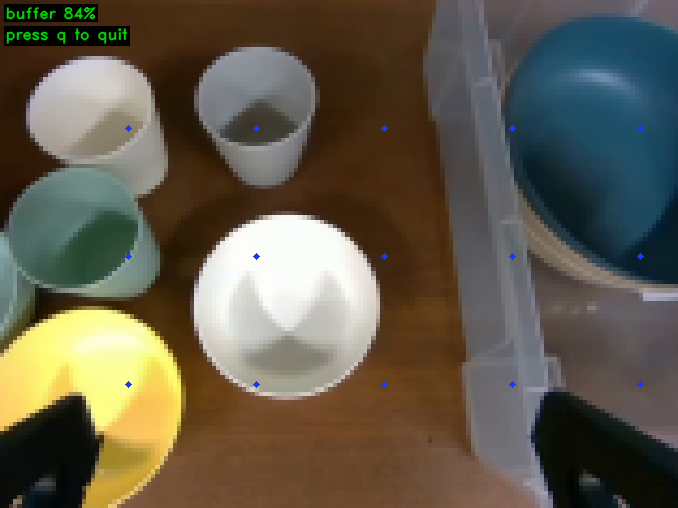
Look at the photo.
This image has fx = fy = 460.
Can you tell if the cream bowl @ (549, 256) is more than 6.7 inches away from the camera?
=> yes
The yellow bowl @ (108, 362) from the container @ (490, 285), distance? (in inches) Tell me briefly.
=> 10.2 inches or so.
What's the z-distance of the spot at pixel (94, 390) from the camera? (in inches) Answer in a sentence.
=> I'd say 12.2 inches.
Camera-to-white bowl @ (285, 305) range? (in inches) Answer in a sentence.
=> It's 13.5 inches away.
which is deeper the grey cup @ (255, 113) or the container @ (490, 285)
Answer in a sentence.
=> The grey cup is farther.
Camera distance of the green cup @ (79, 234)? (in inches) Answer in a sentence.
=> Its depth is about 12.7 inches.
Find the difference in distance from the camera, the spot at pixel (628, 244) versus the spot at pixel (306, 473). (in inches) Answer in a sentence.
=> My estimate is 2.1 inches.
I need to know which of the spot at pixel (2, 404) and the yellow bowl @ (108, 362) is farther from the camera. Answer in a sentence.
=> The yellow bowl @ (108, 362) is further away.
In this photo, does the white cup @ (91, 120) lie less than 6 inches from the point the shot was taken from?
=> no
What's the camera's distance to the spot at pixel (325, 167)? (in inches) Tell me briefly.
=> Around 14.9 inches.
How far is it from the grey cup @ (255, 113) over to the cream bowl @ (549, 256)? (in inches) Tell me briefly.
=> roughly 9.6 inches
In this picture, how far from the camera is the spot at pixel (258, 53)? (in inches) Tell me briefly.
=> 12.1 inches.
